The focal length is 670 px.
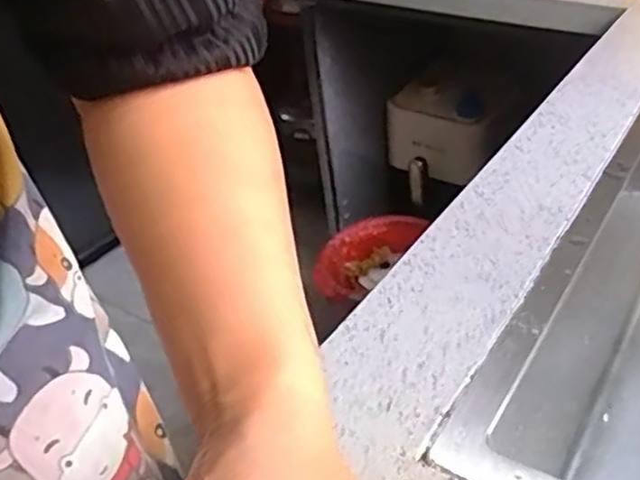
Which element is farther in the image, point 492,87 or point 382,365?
point 492,87

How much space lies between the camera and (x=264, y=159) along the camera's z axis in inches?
12.12

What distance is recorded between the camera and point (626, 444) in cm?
54.0

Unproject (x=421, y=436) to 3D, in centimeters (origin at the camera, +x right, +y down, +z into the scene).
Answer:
(5.1, 9.7, 33.0)

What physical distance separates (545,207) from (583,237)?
0.043 meters

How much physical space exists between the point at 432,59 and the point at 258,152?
42.57 inches

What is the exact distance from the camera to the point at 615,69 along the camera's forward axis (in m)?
0.644

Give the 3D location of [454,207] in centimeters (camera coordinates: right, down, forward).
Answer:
(10.0, -2.4, 48.4)

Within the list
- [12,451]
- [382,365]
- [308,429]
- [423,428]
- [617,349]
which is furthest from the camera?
[617,349]

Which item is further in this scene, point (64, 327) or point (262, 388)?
point (64, 327)

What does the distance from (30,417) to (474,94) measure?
3.325ft

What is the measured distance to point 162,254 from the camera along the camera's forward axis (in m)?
0.277

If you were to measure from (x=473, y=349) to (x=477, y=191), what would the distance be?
0.163 m

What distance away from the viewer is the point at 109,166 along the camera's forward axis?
0.310 m

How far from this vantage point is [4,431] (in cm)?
42.4

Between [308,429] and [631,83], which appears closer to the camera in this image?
[308,429]

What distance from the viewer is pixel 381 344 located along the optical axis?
1.241ft

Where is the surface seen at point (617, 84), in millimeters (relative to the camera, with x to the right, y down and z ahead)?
(292, -153, 613)

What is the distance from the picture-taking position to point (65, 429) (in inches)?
17.38

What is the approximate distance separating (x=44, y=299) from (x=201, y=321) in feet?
0.749

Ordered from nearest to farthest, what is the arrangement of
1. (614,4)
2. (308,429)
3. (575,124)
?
(308,429) → (575,124) → (614,4)

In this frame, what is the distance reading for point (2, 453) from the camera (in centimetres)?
42.3

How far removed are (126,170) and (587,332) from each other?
1.597 ft
